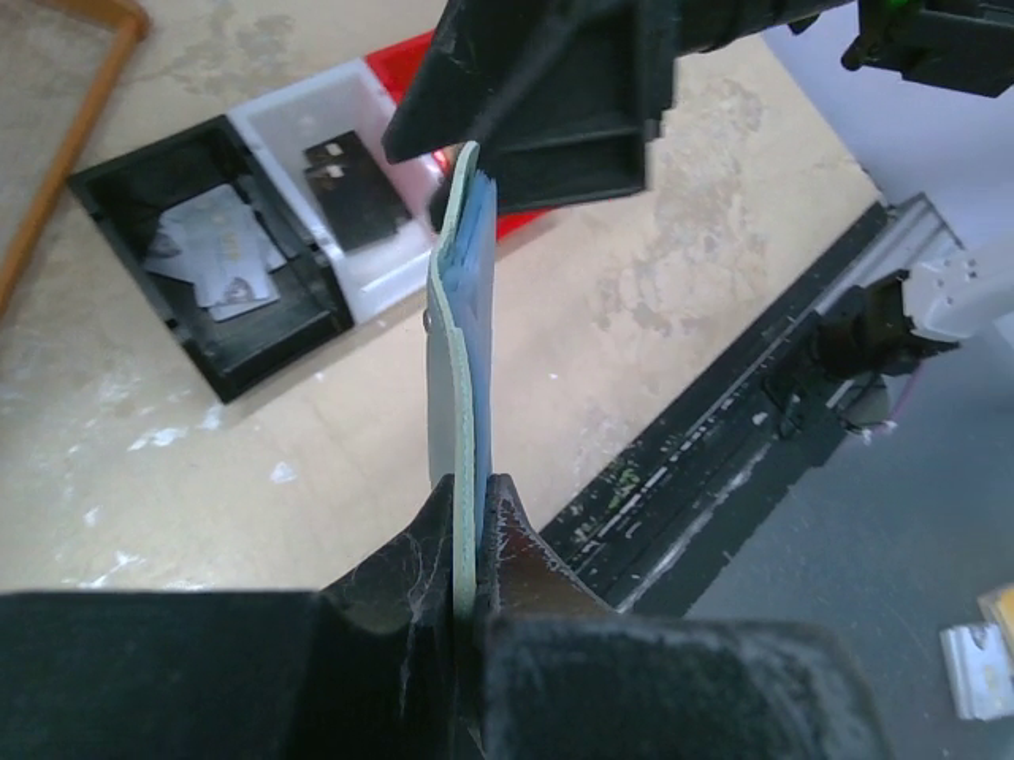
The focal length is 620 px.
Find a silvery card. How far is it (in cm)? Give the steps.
Location: (222, 254)
Opposite edges: (199, 261), (260, 251)
Span in pixels = sqrt((260 - 199)^2 + (261 - 251)^2) = 62 px
Actual span: about 4.8 cm
Distance from the camera = focal length * actual span / span in pixels = 620 * 4.8 / 62 = 48.0 cm
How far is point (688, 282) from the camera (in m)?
0.658
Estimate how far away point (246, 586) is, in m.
0.467
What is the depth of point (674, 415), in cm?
61.8
